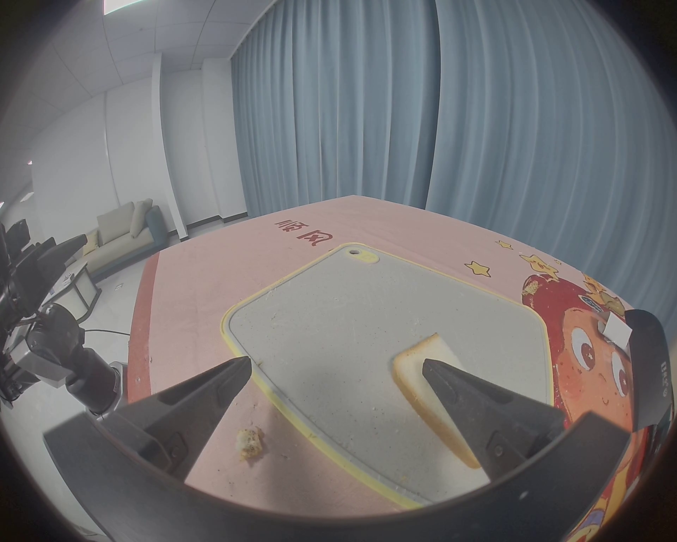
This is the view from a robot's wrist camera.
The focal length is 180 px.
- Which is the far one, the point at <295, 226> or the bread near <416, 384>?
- The point at <295, 226>
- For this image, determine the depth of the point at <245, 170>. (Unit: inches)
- ~95.0 in
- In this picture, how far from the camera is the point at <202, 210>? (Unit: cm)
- ~261.8 cm
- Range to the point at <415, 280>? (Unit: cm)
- ~18.1 cm
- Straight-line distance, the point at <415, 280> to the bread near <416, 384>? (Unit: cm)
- ~11.4 cm
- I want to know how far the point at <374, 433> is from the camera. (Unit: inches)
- ~2.9 in
